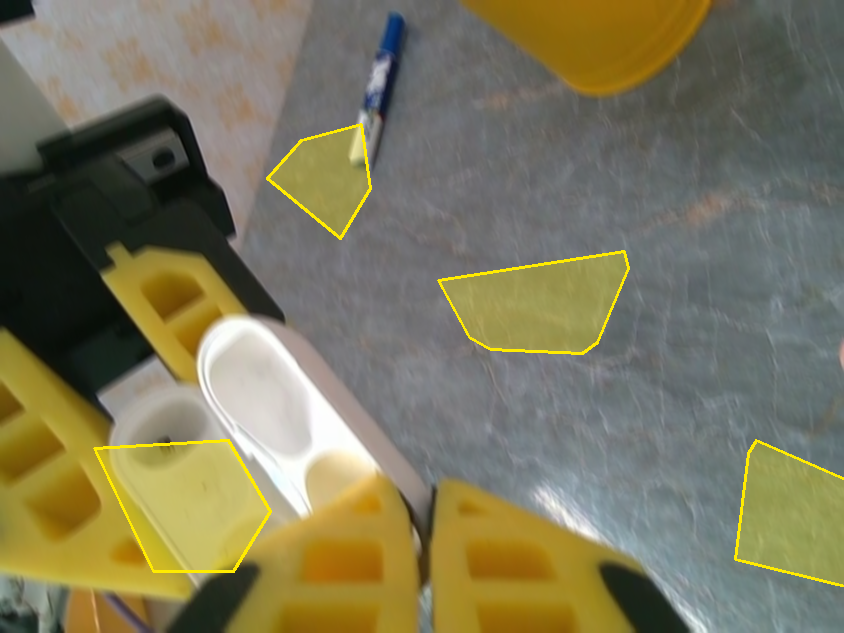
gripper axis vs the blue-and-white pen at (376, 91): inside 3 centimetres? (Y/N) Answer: N
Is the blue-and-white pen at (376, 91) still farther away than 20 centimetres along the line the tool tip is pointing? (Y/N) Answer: Y
